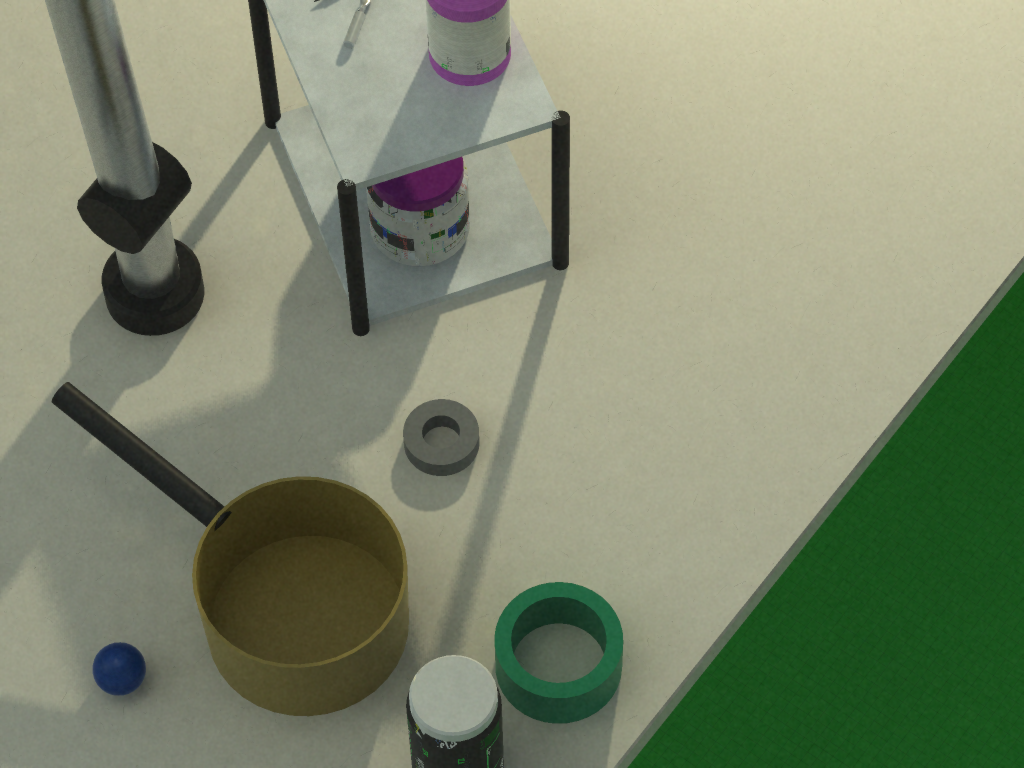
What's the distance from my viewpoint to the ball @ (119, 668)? Maybe 2.44m.
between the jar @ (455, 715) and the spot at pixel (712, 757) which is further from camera The spot at pixel (712, 757) is the more distant one.
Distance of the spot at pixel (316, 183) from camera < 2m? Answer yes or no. No
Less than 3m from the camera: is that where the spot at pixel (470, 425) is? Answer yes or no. Yes
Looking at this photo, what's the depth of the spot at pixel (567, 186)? Close to 2.57m.
